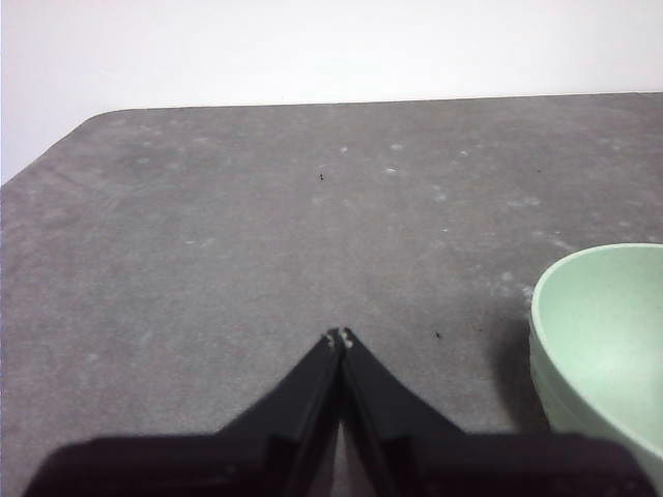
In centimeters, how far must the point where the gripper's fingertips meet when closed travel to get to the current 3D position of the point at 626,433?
10.6

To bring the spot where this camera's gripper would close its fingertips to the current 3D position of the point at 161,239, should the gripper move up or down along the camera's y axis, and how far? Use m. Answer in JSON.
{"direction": "up", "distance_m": 0.035}

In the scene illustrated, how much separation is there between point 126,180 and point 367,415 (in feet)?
1.672

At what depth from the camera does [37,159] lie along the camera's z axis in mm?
582

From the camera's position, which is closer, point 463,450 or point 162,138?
point 463,450

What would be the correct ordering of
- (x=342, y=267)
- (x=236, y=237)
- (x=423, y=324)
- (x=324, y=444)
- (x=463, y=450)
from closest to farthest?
1. (x=463, y=450)
2. (x=324, y=444)
3. (x=423, y=324)
4. (x=342, y=267)
5. (x=236, y=237)

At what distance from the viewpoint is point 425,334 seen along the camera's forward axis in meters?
0.307

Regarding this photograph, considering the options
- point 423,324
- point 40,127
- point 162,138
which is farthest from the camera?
point 40,127

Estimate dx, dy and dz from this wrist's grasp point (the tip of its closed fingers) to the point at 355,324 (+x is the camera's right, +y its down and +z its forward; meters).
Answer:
(0.011, 0.024, 0.184)

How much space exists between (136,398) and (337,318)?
13.1 cm

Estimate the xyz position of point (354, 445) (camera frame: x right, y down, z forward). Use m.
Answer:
(0.003, 0.043, 0.103)

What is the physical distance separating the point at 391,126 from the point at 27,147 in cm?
58.3

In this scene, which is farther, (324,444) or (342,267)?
(342,267)

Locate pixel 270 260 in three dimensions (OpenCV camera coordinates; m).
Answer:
(-0.056, 0.009, 0.383)

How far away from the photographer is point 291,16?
0.698 meters

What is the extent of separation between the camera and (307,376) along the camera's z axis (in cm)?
10.0

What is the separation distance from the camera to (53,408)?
263 mm

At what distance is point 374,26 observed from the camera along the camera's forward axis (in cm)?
71.3

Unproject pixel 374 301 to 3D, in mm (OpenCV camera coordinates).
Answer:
(25, 38, 337)

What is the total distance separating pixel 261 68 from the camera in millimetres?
735

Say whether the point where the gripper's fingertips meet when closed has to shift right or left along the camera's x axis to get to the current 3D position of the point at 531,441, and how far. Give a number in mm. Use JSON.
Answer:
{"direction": "right", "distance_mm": 23}

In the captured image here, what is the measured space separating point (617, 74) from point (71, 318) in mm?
846

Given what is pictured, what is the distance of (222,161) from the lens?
22.36 inches

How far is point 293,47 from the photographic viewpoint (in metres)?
0.721

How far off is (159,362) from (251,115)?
51.5cm

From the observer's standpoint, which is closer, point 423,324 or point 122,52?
point 423,324

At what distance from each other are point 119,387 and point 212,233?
176 mm
